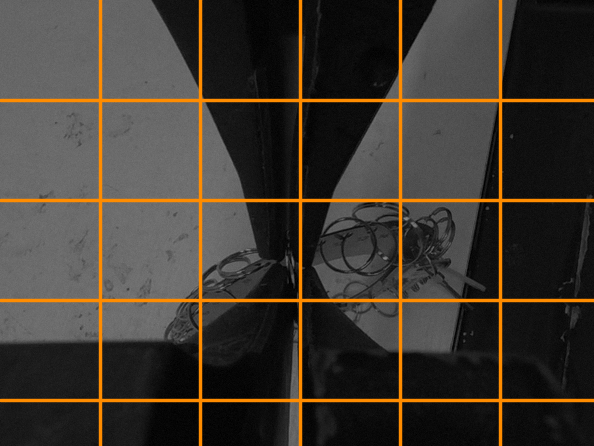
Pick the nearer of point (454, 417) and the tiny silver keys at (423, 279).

point (454, 417)

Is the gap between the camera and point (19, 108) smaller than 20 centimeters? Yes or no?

no

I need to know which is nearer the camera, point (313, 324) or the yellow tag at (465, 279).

point (313, 324)

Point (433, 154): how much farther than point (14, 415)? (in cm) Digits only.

26.3

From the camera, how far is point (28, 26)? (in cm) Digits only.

42.1

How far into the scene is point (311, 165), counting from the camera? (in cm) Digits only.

10.5

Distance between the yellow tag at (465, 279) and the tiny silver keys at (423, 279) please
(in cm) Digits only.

2.7

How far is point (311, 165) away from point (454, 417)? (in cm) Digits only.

8.2

